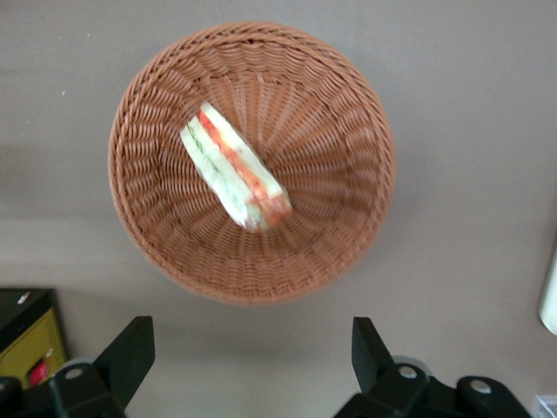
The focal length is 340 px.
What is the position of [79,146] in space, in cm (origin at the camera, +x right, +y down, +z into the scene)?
(-23.5, -7.8, 39.1)

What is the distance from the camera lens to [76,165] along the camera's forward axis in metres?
0.398

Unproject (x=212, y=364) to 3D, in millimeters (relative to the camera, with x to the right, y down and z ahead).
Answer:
(-100, 221, 492)

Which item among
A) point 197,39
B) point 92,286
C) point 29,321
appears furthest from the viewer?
point 92,286

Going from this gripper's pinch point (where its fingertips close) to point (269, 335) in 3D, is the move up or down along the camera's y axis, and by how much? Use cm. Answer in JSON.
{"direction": "down", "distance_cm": 12.0}

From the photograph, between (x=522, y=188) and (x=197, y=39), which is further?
(x=522, y=188)

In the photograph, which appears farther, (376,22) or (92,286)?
(92,286)

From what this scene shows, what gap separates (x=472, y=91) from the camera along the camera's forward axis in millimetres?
370

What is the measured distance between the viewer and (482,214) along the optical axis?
0.416m

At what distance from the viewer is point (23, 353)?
39.1 centimetres

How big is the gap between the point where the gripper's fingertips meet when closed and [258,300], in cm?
22.7

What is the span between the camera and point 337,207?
396mm

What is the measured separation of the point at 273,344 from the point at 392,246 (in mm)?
217

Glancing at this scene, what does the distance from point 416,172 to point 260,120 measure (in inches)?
7.59

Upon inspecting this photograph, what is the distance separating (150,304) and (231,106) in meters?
0.287

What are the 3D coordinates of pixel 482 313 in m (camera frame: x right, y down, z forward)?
(0.278, 0.137, 0.462)

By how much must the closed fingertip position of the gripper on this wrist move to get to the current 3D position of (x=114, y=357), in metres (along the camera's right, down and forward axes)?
(-0.044, -0.003, -0.049)

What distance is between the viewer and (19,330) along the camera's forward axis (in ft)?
1.276

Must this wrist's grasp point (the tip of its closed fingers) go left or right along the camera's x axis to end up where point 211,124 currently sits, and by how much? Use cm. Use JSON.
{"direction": "left", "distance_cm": 5.8}

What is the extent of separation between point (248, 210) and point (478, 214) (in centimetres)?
30.3

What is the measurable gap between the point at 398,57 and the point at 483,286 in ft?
1.037

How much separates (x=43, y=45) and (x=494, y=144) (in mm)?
510

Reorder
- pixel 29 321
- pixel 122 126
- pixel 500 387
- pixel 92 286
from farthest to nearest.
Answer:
1. pixel 92 286
2. pixel 29 321
3. pixel 122 126
4. pixel 500 387

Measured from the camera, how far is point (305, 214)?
1.322 feet

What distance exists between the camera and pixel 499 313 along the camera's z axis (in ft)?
1.516

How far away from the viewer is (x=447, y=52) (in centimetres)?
35.8

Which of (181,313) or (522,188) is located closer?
(522,188)
